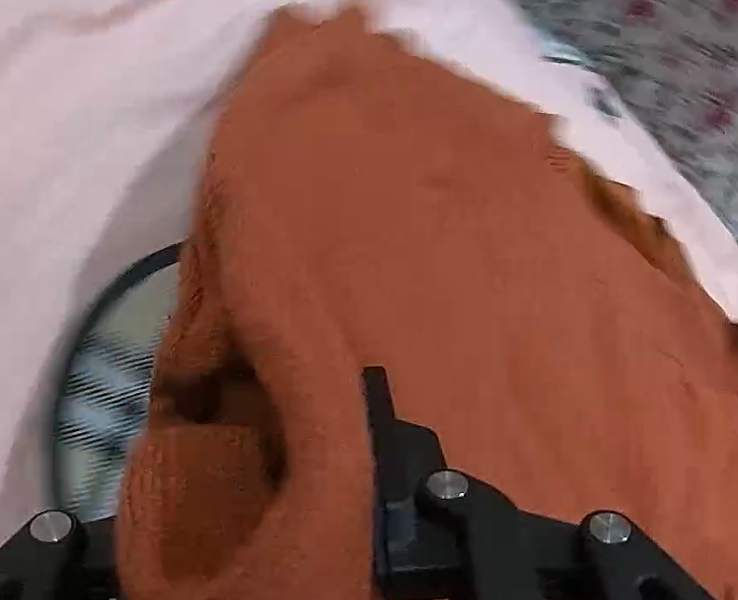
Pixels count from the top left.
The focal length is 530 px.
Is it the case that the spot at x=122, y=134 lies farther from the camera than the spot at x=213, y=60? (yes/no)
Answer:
no
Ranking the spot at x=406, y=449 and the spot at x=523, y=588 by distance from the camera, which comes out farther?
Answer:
the spot at x=406, y=449
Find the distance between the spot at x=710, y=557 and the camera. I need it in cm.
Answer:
24.6 cm
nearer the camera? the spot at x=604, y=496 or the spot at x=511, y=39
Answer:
the spot at x=604, y=496
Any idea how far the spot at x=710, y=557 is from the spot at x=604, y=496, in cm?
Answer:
12.9 cm
